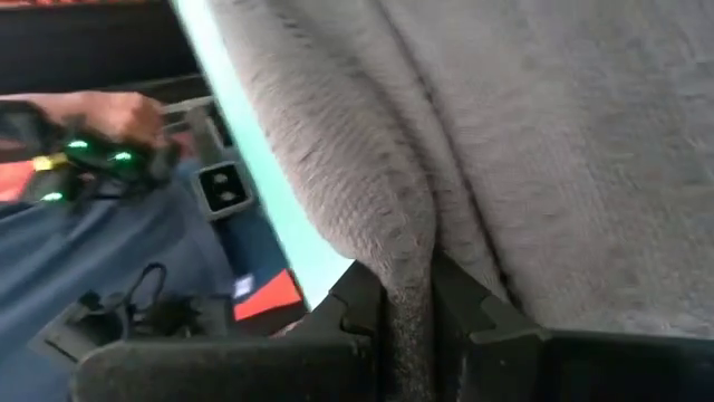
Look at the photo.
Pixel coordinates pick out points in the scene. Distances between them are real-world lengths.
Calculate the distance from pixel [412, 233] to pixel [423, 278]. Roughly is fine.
1 cm.
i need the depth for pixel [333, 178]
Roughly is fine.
10 cm.
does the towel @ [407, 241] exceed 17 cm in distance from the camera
No.
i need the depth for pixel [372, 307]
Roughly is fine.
7 cm.
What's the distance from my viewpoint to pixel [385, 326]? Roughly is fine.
8 cm.
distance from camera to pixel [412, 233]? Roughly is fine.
9 cm.
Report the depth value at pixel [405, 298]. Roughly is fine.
8 cm.
